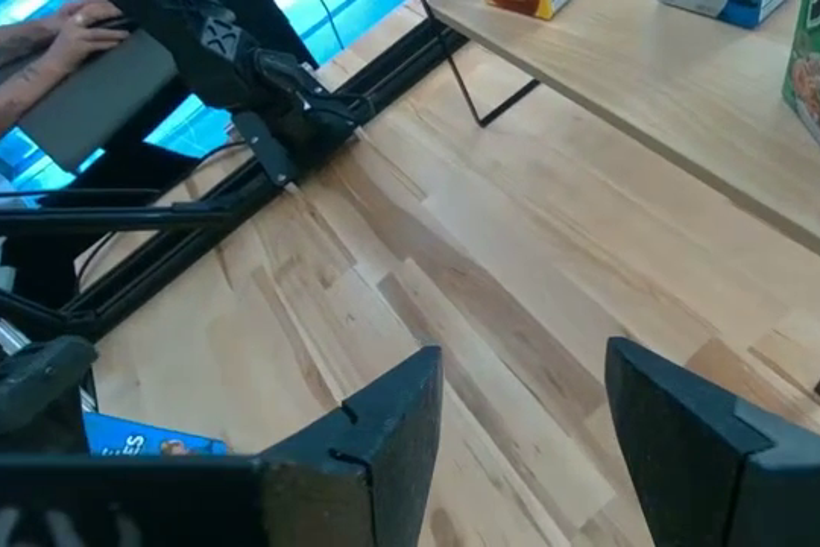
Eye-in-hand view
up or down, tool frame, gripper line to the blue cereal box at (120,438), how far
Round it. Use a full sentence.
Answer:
In the tool frame, the up-or-down offset from the tool line to the blue cereal box at (120,438) is 0.18 m down.
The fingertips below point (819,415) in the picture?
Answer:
No.
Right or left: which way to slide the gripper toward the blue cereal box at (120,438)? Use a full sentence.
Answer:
In the photo, the blue cereal box at (120,438) is found to the left of the gripper.
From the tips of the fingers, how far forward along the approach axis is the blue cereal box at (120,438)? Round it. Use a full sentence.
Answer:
Counting only the direction the gripper points, the blue cereal box at (120,438) is ahead of the jaw tips by 0.19 m.
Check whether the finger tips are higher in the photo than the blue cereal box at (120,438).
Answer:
Yes.
